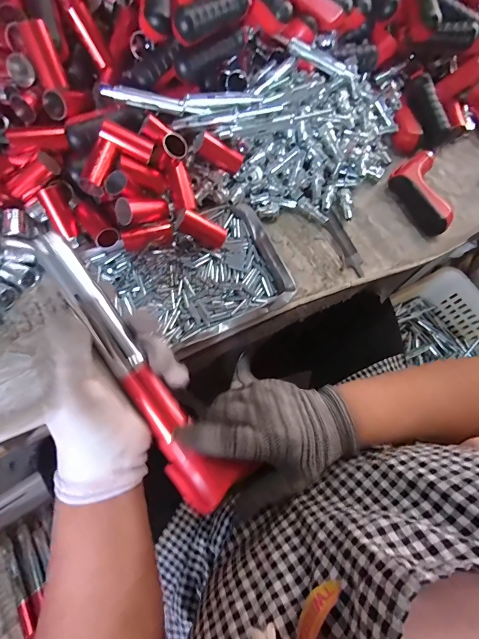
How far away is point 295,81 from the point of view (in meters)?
0.491

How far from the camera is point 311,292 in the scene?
0.442 m

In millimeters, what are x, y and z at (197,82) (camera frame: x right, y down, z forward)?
(-60, -332, 465)

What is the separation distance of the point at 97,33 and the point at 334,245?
410mm

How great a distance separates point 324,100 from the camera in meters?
0.497

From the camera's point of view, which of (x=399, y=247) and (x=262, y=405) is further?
(x=399, y=247)

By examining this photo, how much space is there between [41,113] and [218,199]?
23.3 cm

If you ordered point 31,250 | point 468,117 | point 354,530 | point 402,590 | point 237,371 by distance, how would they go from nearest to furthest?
point 402,590, point 354,530, point 31,250, point 468,117, point 237,371

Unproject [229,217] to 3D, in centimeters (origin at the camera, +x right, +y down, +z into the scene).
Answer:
(-1.4, -14.1, 45.9)

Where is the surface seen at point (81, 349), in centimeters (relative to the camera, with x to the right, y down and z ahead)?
(-10.5, 2.0, 22.2)

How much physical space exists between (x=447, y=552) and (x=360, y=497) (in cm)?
7.8

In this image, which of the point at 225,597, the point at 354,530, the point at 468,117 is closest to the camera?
the point at 354,530

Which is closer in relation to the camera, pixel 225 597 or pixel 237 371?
pixel 225 597

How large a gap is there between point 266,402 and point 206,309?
17.4 cm

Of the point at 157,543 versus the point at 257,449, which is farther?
the point at 157,543

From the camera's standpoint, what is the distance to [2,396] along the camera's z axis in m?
0.385

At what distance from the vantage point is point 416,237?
1.579 feet

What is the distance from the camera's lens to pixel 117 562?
0.238 meters

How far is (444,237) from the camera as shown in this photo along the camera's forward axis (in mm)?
489

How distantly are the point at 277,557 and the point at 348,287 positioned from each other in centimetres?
31.9

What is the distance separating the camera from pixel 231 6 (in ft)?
1.336

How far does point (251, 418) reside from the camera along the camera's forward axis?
267mm

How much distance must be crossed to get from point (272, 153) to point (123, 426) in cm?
41.1
